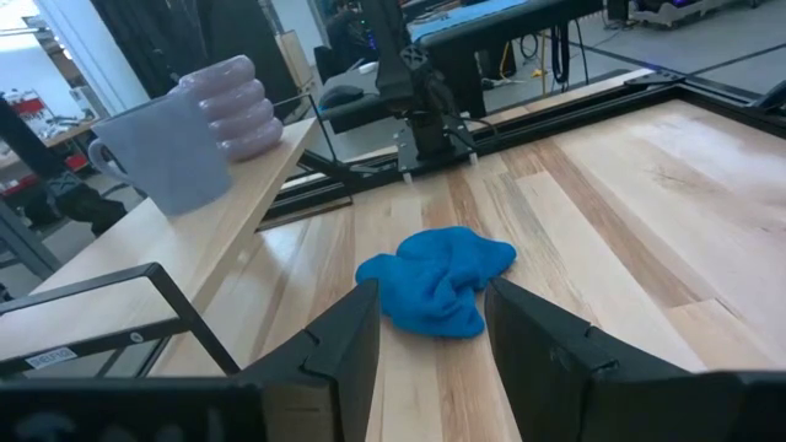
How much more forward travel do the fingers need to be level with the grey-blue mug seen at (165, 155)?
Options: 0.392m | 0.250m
0.250m
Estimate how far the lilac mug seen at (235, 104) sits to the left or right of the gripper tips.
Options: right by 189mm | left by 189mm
left by 189mm
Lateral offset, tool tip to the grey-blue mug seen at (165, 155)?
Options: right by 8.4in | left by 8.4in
left by 8.4in
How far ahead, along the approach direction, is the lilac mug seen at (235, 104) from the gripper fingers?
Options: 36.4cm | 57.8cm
36.4cm
